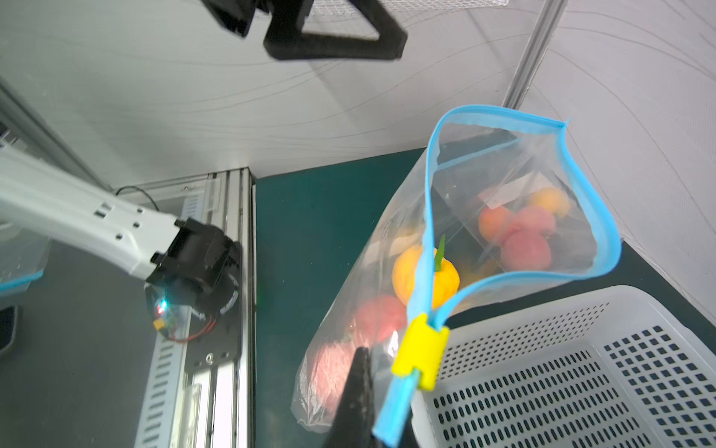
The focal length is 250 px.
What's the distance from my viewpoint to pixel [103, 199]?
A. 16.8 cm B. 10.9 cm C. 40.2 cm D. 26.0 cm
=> D.
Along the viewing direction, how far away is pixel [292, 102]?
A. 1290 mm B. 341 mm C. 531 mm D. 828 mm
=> C.
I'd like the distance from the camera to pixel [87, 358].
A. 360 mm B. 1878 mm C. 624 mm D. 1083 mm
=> A.
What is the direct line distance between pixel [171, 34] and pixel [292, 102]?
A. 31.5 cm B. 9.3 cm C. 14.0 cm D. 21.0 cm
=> D.
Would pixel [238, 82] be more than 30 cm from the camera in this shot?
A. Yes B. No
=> A.
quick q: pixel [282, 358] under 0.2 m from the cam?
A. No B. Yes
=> A.
